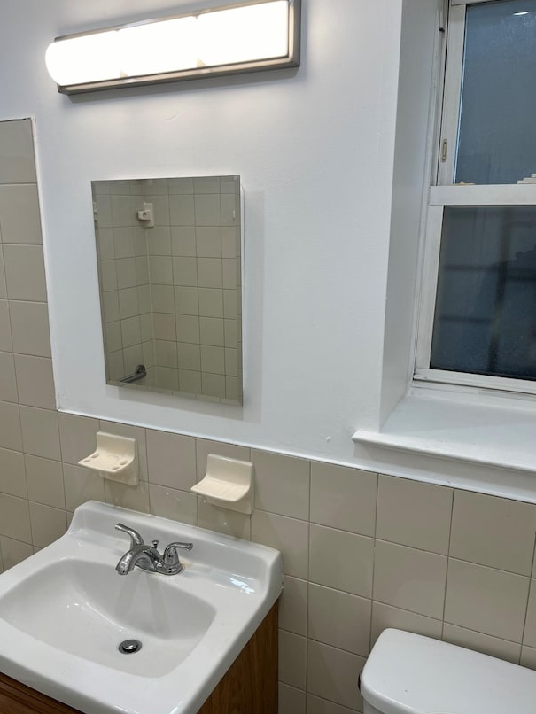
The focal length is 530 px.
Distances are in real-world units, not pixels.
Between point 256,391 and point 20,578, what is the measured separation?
0.73 meters

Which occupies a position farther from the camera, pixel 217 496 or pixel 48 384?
pixel 48 384

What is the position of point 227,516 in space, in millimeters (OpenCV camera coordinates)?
(-102, 398, 1335)

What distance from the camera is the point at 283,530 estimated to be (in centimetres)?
127

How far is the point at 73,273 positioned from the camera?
1.40m

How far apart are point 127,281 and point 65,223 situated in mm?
234

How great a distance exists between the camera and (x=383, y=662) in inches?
42.7

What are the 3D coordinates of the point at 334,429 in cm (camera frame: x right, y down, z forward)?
(15, 16, 119)

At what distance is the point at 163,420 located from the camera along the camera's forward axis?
1.38 meters

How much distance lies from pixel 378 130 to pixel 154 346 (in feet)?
2.36

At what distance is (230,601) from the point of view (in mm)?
1207

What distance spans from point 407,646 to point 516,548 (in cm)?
31

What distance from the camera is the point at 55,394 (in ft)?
4.97

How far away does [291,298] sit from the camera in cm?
116

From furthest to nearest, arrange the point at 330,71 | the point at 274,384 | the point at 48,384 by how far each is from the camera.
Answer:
the point at 48,384 → the point at 274,384 → the point at 330,71

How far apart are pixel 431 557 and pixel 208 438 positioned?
0.57m

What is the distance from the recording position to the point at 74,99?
128 centimetres

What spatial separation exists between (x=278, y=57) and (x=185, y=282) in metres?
0.51

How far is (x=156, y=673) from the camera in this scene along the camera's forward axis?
3.85 ft

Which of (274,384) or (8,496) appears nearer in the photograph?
(274,384)

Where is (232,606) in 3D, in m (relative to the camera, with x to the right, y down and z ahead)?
(-0.08, 0.56, 1.19)

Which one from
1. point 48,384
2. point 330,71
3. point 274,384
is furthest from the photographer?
point 48,384

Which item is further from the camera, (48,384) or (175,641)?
(48,384)
